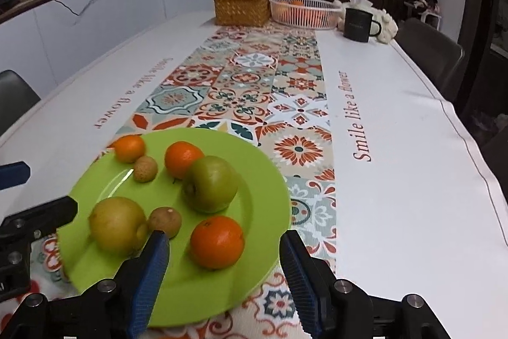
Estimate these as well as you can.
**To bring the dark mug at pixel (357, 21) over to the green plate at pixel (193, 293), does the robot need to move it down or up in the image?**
Down

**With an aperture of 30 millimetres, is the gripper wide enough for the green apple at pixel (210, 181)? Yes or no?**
No

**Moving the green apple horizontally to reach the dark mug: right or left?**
Right

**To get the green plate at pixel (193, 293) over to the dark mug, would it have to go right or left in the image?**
Right

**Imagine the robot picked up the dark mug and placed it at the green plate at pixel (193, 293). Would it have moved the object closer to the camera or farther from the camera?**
Closer

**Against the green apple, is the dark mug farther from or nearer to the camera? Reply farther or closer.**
Farther

